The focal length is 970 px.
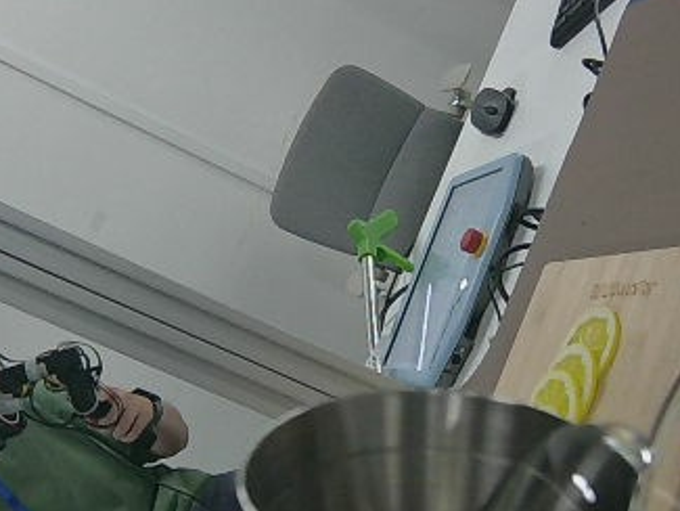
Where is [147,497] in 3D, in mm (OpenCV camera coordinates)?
(-334, 420, 1682)

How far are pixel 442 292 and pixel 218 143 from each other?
1.61 m

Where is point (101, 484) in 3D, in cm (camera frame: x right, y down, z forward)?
(-40.7, 39.2, 165.5)

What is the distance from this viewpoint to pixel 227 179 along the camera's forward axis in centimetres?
266.3

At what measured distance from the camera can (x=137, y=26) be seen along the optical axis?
2639 mm

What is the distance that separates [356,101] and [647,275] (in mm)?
1843

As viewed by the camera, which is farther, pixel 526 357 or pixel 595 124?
pixel 595 124

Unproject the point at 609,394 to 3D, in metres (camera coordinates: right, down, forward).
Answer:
(0.149, 0.077, 0.534)

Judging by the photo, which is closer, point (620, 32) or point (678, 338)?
point (678, 338)

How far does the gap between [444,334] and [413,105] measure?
1.36 metres

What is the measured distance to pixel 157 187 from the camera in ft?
8.58

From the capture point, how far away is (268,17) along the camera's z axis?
2733 mm

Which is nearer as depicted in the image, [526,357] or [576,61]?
[526,357]

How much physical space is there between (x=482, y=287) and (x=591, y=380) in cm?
51.8

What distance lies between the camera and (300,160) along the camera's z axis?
7.699ft

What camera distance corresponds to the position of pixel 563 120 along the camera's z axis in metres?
1.13

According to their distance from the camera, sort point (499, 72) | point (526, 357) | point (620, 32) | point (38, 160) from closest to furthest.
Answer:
point (526, 357) → point (620, 32) → point (499, 72) → point (38, 160)

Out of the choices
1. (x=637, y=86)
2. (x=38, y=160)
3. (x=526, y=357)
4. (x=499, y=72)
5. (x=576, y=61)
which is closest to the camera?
(x=526, y=357)

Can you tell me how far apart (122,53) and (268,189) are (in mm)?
529

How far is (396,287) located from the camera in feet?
4.50

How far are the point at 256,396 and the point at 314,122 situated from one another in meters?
1.70

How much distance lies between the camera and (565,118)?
44.40 inches

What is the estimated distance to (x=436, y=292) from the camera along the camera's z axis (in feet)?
3.90
